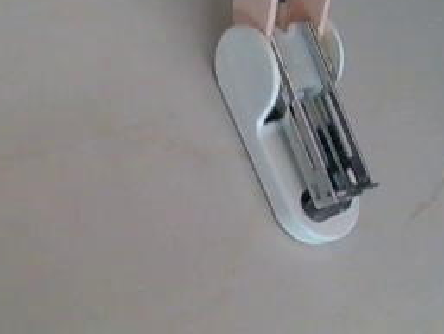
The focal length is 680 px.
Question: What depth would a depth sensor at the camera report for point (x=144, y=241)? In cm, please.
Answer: Approximately 17.7cm.

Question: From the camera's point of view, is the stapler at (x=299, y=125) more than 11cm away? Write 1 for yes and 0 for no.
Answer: 1

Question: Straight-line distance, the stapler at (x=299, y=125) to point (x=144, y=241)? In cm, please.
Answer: Approximately 5.4cm.

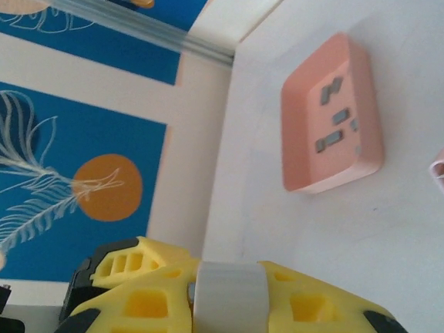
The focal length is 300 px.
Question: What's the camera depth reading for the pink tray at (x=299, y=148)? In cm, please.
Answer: Approximately 42.8cm.

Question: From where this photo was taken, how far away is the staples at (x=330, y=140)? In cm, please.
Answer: Approximately 39.1cm.

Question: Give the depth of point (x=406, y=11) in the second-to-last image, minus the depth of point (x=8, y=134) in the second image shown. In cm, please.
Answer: -40.8cm.

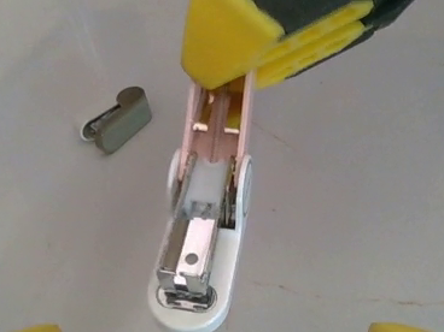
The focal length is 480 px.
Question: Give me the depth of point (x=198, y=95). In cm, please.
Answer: Approximately 17.1cm.

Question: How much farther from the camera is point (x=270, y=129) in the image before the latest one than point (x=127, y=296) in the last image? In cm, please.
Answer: 25.0cm.

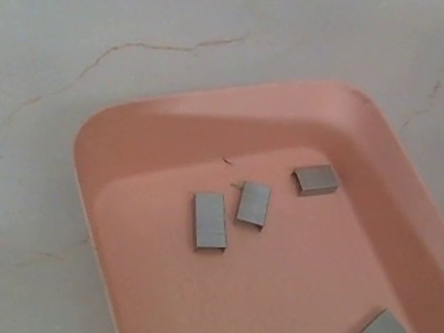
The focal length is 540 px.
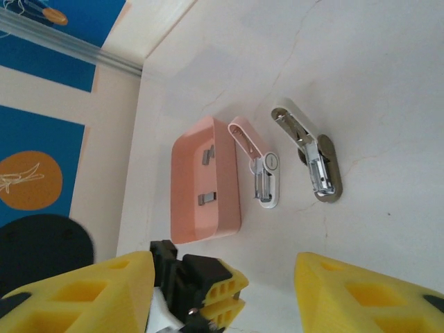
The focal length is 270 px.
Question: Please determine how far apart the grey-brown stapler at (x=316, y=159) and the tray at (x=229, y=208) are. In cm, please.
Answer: Approximately 13.8cm.

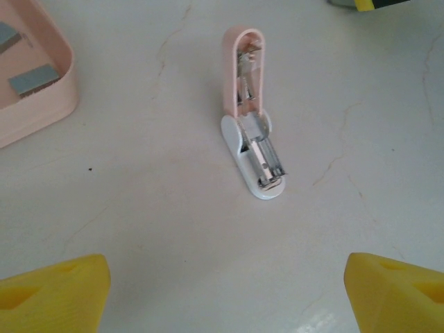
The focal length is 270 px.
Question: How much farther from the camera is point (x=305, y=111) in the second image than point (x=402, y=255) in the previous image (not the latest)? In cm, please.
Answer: 24.3cm.

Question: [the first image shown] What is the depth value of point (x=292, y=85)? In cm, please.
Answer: Approximately 18.9cm.

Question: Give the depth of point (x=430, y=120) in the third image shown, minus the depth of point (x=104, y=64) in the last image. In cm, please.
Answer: 19.2cm.

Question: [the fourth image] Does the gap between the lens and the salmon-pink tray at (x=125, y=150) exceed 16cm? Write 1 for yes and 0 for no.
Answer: 1

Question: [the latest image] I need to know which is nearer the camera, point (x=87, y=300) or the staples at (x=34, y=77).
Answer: Point (x=87, y=300).

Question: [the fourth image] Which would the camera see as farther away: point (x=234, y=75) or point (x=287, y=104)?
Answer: Point (x=234, y=75).

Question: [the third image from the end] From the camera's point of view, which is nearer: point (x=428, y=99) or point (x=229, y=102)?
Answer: Point (x=229, y=102).

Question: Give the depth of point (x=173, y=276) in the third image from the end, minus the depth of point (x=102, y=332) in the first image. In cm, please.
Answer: 5.1cm.

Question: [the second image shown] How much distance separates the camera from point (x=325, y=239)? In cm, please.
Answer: Approximately 37.0cm.

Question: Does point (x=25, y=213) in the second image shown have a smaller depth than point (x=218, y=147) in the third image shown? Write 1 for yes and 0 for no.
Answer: 0

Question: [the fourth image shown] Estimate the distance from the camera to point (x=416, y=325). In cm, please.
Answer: Approximately 21.9cm.

